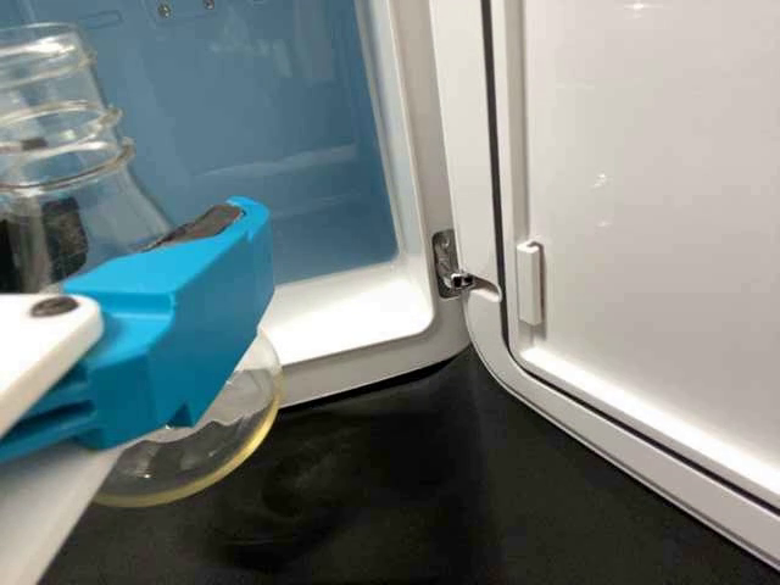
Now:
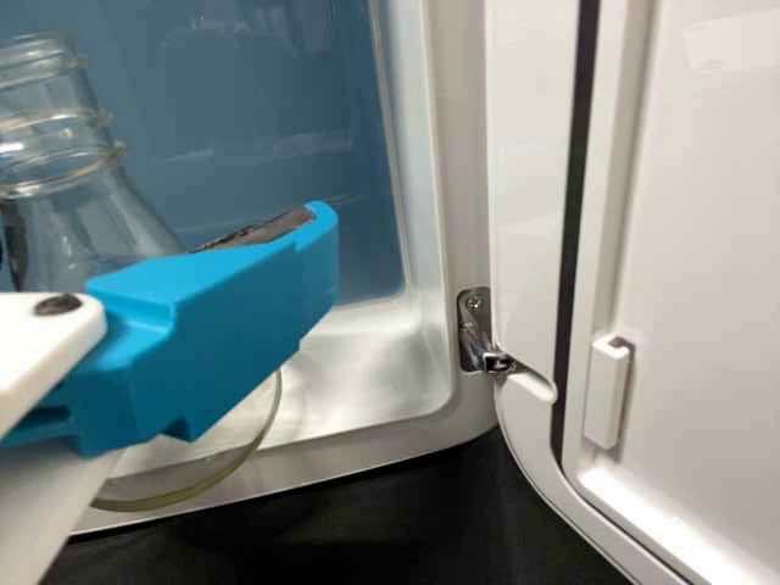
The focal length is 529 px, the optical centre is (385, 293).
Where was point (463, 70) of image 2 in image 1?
[421, 70]
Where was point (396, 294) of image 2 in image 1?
[392, 259]
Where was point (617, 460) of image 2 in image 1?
[544, 335]
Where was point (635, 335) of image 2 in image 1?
[543, 238]
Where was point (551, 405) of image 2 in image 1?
[499, 303]
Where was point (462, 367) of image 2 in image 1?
[440, 294]
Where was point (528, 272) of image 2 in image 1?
[474, 206]
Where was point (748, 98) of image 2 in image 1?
[574, 70]
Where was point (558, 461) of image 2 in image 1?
[507, 346]
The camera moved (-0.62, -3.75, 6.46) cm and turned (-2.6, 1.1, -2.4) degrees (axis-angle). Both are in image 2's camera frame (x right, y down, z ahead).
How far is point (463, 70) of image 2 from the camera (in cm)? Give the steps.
Match in image 1: (421, 70)
Lens distortion: small
With the camera's turn undone = (421, 70) rotated by (2.6, -1.1, 2.4) degrees = (421, 43)
Shift in x = 421 - 463 = -42 px
Pixels from centre = 421 - 385 = 36 px
Depth = (focal length × move right - pixels from centre × move ahead) / shift = (529 × (-0.62) - 36 × 6.46) / (-42) = (-327.98 - 232.56) / (-42) = -560.54 / (-42) = 13.3 cm
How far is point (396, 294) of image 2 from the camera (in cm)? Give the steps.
Match in image 1: (392, 259)
Lens distortion: small
With the camera's turn undone = (392, 259) rotated by (2.6, -1.1, 2.4) degrees = (384, 235)
Shift in y = 235 - 294 = -59 px
Pixels from centre = 235 - 293 = -58 px
Depth = (focal length × move down - pixels from centre × move ahead) / shift = (529 × (-3.75) - (-58) × 6.46) / (-59) = (-1983.75 - (-374.68)) / (-59) = -1609.07 / (-59) = 27.3 cm
